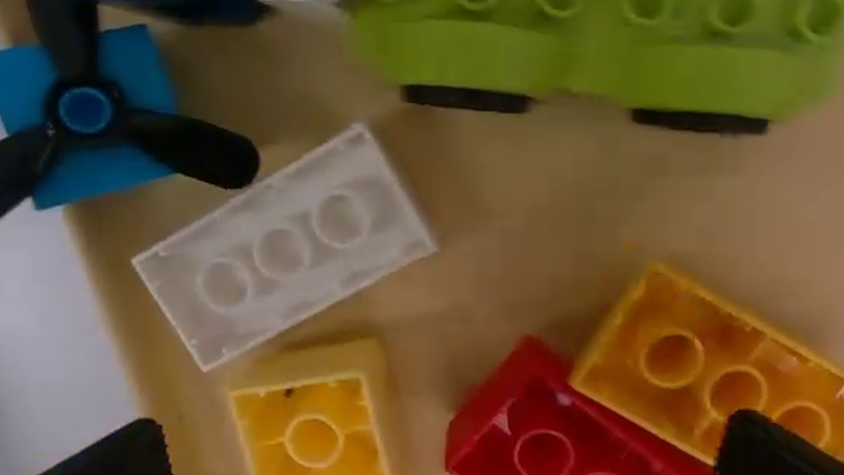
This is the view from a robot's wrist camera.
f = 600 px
Suppose the left side of the image were blacked out. Would the orange-yellow block located at column 741, row 371 be hidden? no
The white block located at column 286, row 248 is not as close as the orange-yellow block located at column 741, row 371 to which side edge of the photo, left or right? right
Zoomed in at the bottom of this image and scrolling up, which of the white block located at column 286, row 248 or the yellow block located at column 314, row 455 comes into view first? the yellow block
